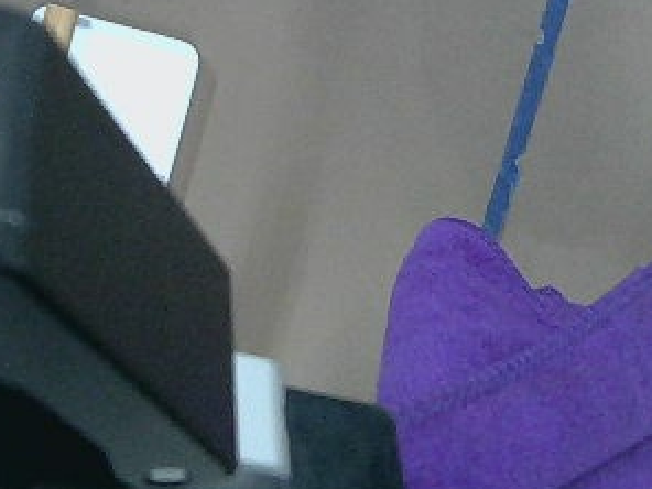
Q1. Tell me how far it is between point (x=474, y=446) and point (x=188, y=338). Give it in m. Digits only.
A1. 0.086

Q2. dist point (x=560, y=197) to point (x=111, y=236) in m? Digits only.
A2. 0.382

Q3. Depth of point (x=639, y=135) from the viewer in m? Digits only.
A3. 0.478

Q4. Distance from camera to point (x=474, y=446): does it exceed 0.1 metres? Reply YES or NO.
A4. YES

